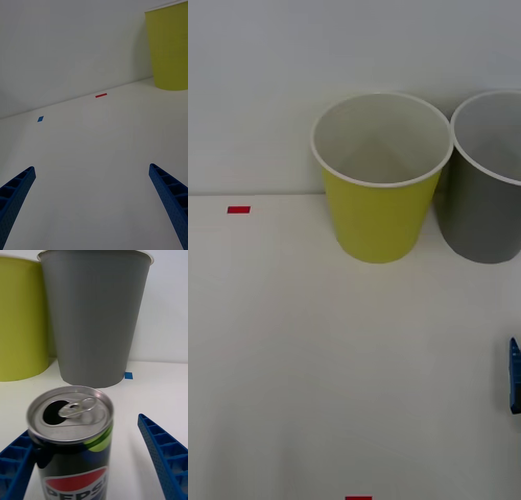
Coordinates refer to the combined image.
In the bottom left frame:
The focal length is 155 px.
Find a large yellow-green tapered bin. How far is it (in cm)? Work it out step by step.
Position in the image: (21, 320)
Endpoints: (24, 259), (24, 378)
Size in pixels = 378 - 259 = 119 px
Physical size ≈ 22.7 cm
Distance = focal length · physical size / size in pixels = 155 · 22.7 / 119 = 29.6 cm
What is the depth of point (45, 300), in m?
0.328
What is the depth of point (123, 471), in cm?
16.2
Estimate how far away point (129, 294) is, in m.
0.242
